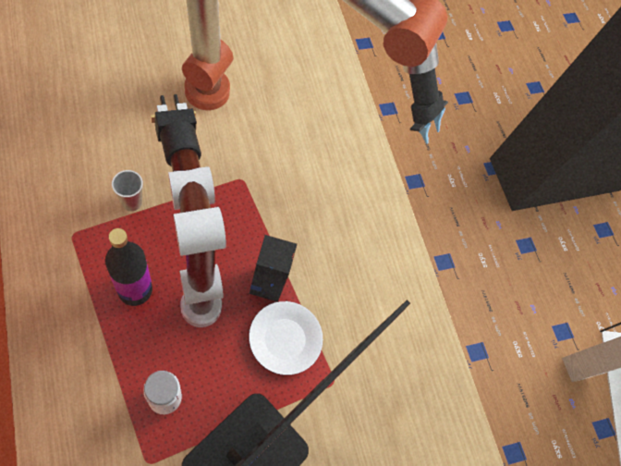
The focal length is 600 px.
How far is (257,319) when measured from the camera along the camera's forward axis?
1301 mm

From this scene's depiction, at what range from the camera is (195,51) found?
4.456ft

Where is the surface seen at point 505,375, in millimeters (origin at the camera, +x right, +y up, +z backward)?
(720, -531, -2287)

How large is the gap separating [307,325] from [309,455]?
0.267 m

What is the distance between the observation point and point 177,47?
157.7cm

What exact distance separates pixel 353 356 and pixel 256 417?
468mm

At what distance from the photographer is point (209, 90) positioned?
1434 mm

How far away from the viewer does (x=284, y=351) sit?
1299 millimetres

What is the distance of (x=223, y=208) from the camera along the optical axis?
55.64 inches

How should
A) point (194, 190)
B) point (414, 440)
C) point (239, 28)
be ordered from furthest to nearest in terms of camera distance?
point (239, 28) > point (414, 440) > point (194, 190)

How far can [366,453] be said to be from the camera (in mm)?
1251

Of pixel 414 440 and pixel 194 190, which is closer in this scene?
pixel 194 190

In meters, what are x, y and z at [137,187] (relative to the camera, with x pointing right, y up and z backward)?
(-0.397, 0.105, -1.355)

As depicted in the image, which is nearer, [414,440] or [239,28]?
[414,440]

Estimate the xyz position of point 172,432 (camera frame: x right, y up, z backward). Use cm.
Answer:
(-28.0, -40.3, -120.0)

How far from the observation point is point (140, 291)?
1.219 m

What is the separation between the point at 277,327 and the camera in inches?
51.88

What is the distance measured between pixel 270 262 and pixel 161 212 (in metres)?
0.357

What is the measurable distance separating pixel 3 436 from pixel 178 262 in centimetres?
51.8

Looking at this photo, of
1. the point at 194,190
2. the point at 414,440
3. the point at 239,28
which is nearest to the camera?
the point at 194,190

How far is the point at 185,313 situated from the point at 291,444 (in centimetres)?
34.6

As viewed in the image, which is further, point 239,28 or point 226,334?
point 239,28

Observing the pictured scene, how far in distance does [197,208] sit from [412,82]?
507 millimetres
